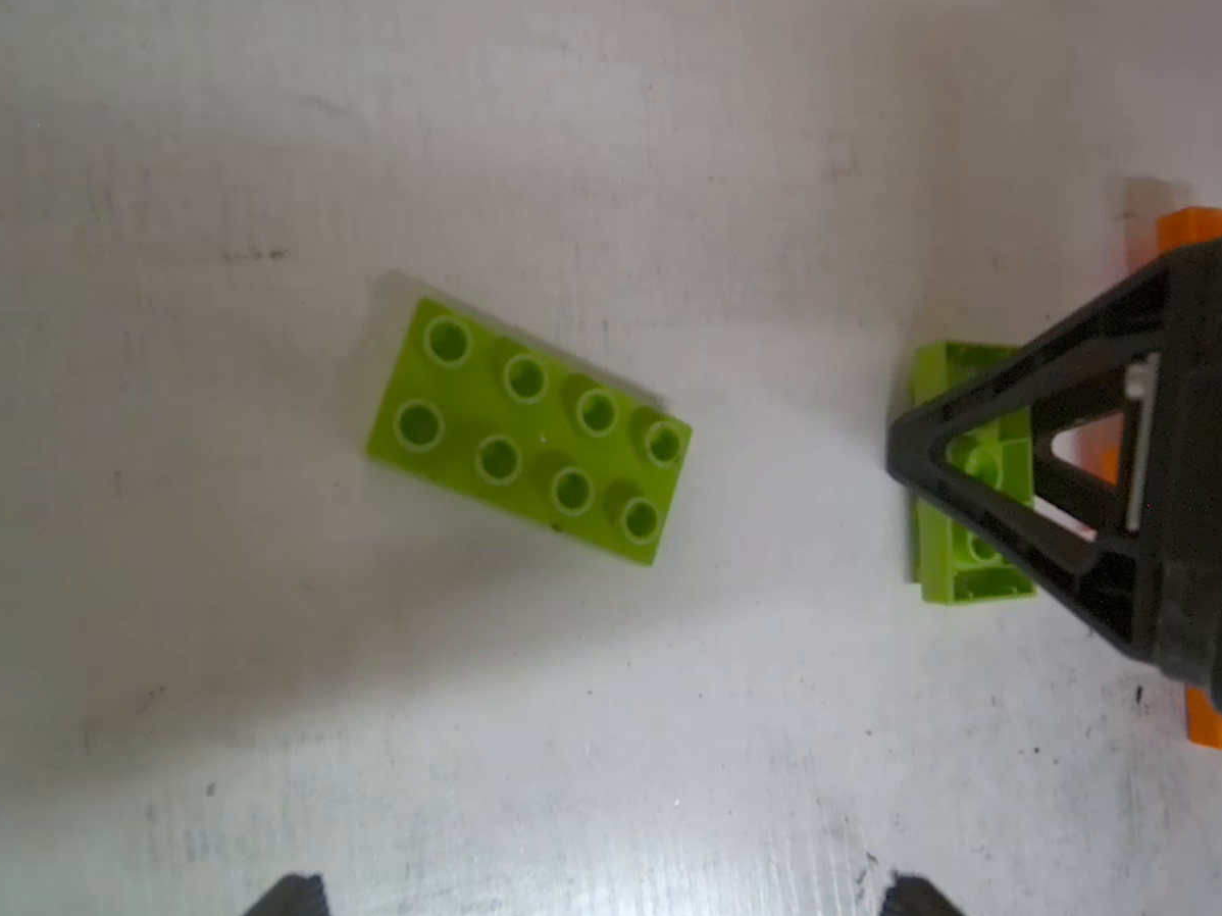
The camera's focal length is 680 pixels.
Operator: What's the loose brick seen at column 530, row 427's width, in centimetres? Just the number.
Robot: 3.3
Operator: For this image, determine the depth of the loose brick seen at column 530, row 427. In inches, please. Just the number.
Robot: 5.5
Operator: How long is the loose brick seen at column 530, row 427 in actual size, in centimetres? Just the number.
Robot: 6.3
